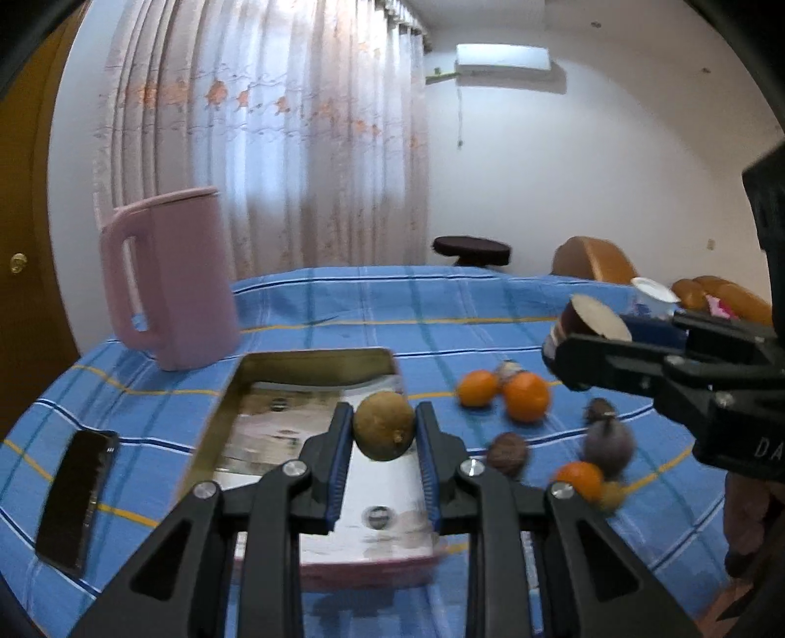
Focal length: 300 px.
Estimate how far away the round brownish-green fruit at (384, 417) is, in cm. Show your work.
Actual span ≈ 2.7 cm
Endpoints: (384, 391), (384, 461)
Span in the image = 461 - 391 = 70 px
Depth = focal length · actual span / span in the image = 300 · 2.7 / 70 = 11.6 cm
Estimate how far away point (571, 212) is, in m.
2.021
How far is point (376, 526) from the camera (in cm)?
16.5
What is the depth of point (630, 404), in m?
0.255
